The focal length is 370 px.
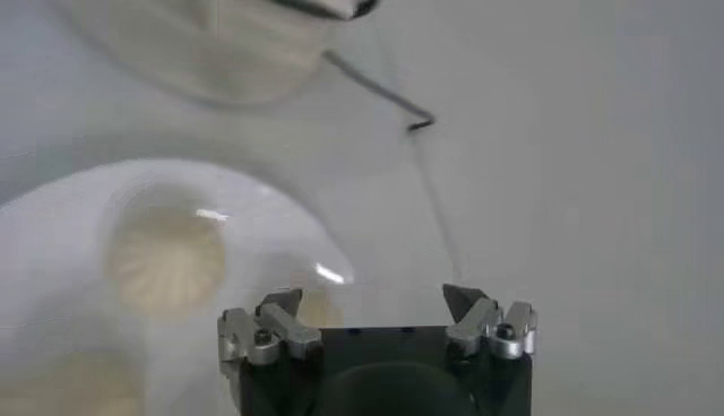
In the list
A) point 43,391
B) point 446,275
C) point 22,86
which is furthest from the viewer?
point 446,275

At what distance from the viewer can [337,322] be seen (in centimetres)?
36.2

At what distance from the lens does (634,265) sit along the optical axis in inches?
19.50

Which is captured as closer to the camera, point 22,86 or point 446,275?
point 22,86

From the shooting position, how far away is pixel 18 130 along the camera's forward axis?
0.871 feet

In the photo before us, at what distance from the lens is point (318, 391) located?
131mm

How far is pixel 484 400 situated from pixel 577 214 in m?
0.475

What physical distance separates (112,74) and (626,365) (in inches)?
26.00

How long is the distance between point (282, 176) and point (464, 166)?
315 millimetres

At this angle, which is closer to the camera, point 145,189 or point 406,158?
point 145,189

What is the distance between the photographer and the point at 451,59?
616 millimetres

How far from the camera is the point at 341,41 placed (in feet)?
1.702

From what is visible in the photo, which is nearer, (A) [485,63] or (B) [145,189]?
(B) [145,189]

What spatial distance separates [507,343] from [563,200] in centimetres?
45.2

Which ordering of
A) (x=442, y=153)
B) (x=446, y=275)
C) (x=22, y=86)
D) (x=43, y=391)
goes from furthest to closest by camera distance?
1. (x=442, y=153)
2. (x=446, y=275)
3. (x=22, y=86)
4. (x=43, y=391)

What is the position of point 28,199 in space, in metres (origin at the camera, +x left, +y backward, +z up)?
(0.215, -0.236, 0.010)

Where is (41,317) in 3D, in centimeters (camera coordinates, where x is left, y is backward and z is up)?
(20.5, -23.5, -6.5)

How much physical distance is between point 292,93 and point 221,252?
0.214 meters

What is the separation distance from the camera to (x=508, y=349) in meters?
0.149

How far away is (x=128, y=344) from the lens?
259mm

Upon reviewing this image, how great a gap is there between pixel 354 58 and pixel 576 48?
0.342 m

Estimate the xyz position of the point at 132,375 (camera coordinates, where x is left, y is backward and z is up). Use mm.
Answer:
(160, -255, -111)

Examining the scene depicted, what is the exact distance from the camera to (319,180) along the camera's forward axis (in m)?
0.415
